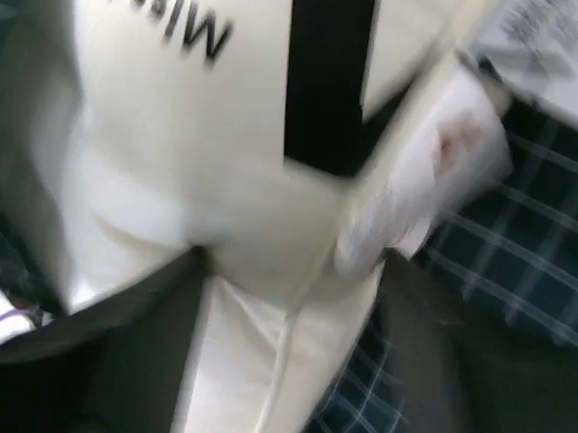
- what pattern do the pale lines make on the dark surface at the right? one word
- grid
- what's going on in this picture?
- a blurry close-up of a cream, soft-looking item with black print, with dark gripper fingers at the bottom and a dark surface with pale lines behind it.
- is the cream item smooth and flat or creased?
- creased
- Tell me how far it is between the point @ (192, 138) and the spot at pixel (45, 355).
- The 3D distance between the point @ (192, 138) and the spot at pixel (45, 355) comes to 0.072 m.
